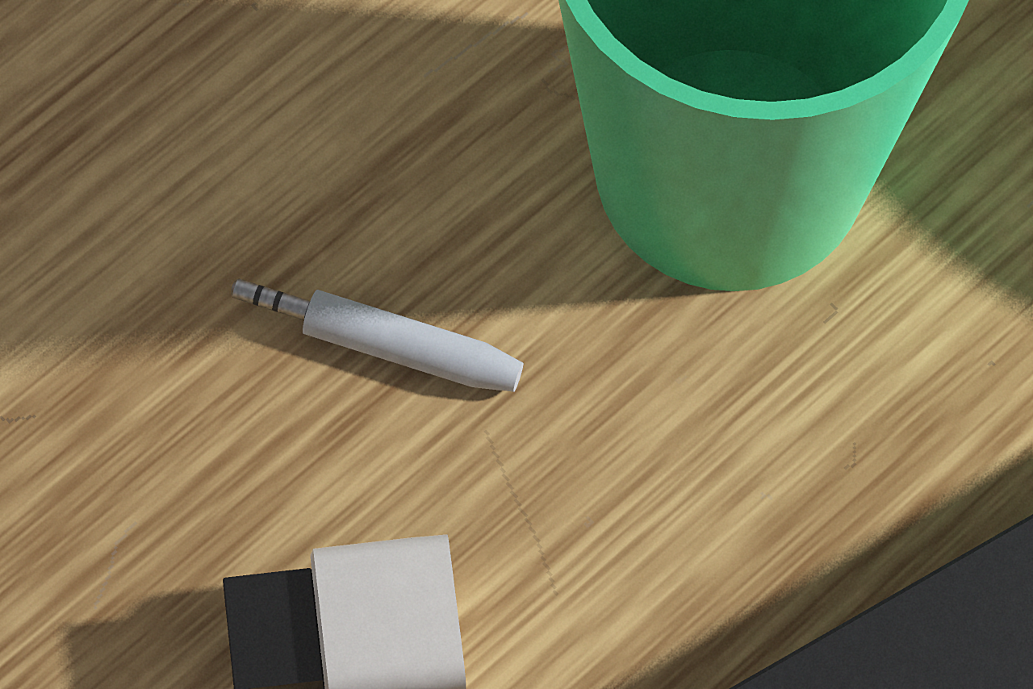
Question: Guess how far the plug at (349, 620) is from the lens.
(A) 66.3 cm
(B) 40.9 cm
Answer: (A)

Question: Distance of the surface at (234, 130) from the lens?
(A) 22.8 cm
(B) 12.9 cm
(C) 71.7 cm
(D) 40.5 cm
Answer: (C)

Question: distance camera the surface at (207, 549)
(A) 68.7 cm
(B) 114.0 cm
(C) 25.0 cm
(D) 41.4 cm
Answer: (A)

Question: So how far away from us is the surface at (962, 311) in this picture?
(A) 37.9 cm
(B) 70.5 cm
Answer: (B)

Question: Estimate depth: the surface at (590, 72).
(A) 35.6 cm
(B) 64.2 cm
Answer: (B)

